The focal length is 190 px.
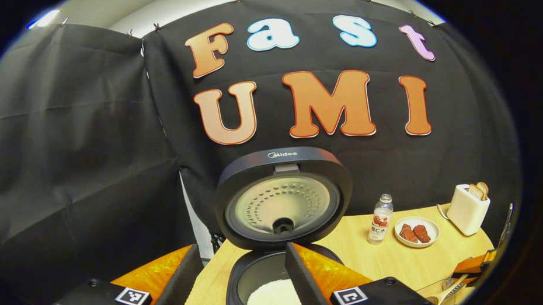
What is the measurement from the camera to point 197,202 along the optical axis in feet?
3.43

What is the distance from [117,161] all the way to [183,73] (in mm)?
639

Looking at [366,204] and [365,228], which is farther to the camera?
[366,204]

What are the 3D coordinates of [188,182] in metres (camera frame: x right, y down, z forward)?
(-0.494, 0.200, 1.017)

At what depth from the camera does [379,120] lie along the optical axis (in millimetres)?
670

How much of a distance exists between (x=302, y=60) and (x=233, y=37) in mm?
373

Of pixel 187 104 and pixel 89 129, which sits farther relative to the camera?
pixel 187 104

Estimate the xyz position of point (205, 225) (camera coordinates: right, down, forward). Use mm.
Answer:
(-423, 544, 1083)

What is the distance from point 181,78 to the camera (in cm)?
88.9

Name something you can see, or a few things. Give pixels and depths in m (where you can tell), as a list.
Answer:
- toaster (466, 209)
- bottle (379, 220): 0.477 m
- rice cooker (268, 304): 0.264 m
- plate (417, 232)

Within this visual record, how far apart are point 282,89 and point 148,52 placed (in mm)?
956

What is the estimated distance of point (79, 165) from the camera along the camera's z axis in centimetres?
38.0

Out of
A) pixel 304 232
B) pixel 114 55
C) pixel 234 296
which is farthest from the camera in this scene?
pixel 114 55

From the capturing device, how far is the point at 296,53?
68.8 centimetres

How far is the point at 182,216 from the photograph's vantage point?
38.52 inches

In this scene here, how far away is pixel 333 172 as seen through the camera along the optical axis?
24.3 cm

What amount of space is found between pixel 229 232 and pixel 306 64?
0.73 metres

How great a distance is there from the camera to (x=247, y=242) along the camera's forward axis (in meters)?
0.34
